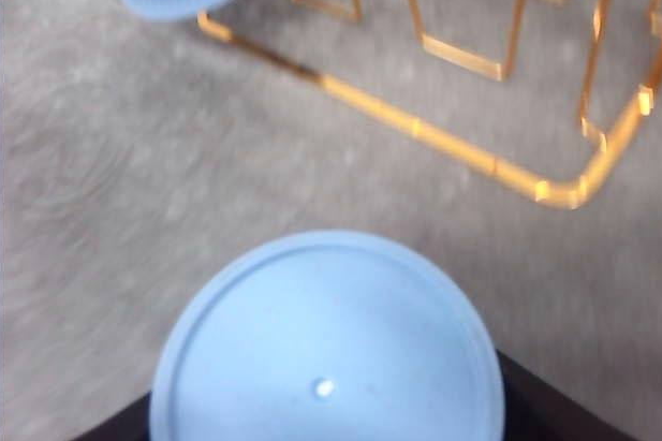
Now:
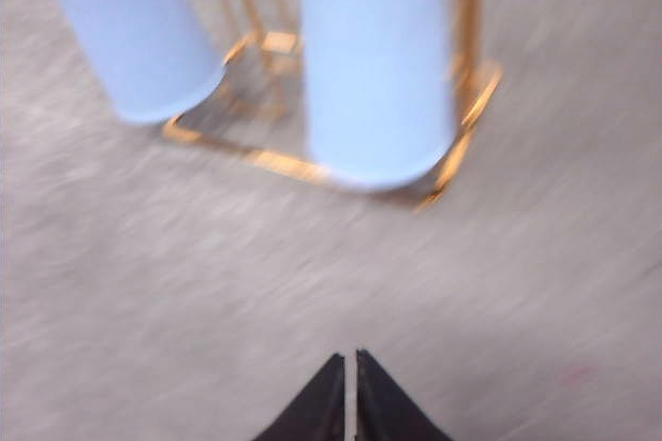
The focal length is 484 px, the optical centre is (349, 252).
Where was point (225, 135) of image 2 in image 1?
[274, 38]
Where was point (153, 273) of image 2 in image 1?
[161, 241]
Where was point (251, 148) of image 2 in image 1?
[309, 66]
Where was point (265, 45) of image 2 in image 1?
out of view
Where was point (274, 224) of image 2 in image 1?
[326, 196]
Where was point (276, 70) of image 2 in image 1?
out of view
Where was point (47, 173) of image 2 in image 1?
[48, 65]
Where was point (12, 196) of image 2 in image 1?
[6, 95]
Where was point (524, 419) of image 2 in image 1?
out of view
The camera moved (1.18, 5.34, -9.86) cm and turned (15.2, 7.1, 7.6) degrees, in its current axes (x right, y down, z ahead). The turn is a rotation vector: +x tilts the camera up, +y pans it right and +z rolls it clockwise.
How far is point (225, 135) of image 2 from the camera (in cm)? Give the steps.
In image 1: (274, 38)
Lens distortion: small
Without the rotation = (274, 38) rotated by (-15.2, -7.1, -7.6) degrees = (200, 189)
Disparity in y = 189 - 135 = 54 px
Pixels from centre = 189 - 252 = -63 px
Depth = (focal length · move down - pixels from centre · move ahead) / disparity = (484 · 5.34 - (-63) · (-9.86)) / 54 = (2584.56 - 621.18) / 54 = 1963.38 / 54 = 36.4 cm
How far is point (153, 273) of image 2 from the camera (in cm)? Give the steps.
In image 1: (161, 241)
Lens distortion: small
Without the rotation = (161, 241) rotated by (-15.2, -7.1, -7.6) degrees = (88, 407)
Disparity in y = 407 - 273 = 134 px
Pixels from centre = 407 - 252 = 155 px
Depth = (focal length · move down - pixels from centre · move ahead) / disparity = (484 · 5.34 - 155 · (-9.86)) / 134 = (2584.56 - (-1528.3)) / 134 = 4112.86 / 134 = 30.7 cm
